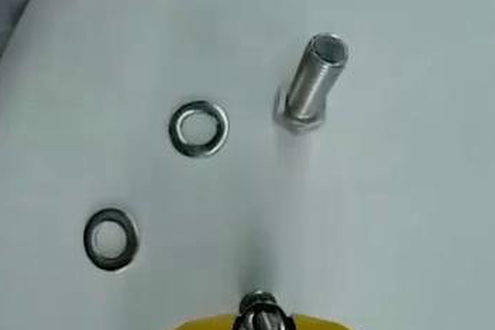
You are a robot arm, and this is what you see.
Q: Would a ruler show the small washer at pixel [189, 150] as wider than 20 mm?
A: Yes.
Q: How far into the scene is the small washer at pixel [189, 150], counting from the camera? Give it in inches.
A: 6.6 in.
